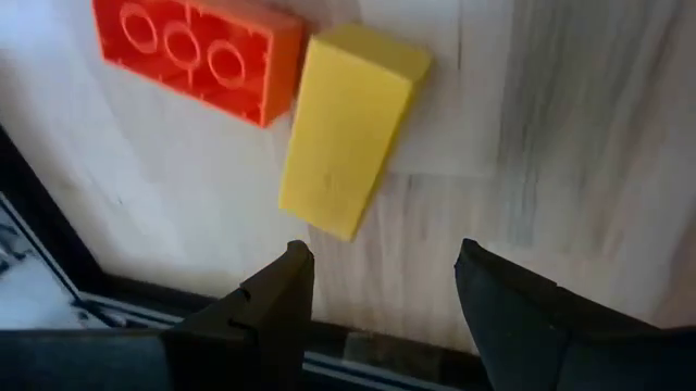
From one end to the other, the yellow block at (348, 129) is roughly 6.6 centimeters.
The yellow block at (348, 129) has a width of 3.0 centimeters.
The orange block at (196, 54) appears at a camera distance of 11.2 centimeters.
